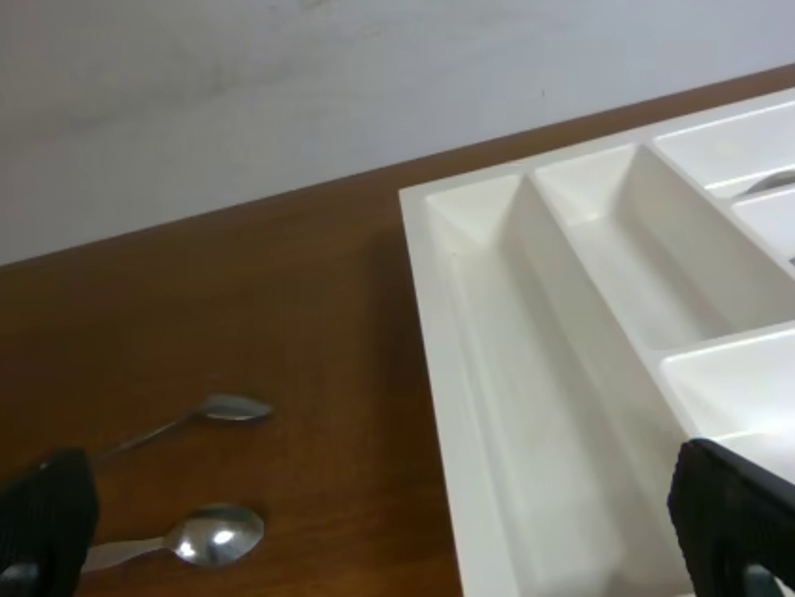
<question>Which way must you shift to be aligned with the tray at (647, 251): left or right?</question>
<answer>Right.</answer>
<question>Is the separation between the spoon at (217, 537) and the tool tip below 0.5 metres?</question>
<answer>Yes.</answer>
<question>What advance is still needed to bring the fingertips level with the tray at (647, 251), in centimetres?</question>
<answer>28.4 centimetres.</answer>
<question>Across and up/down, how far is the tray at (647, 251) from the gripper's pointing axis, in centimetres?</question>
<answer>Right by 16.7 centimetres / down by 9.6 centimetres.</answer>
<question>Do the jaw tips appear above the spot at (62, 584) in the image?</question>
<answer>Yes.</answer>
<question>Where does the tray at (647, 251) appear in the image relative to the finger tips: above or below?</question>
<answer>Above.</answer>
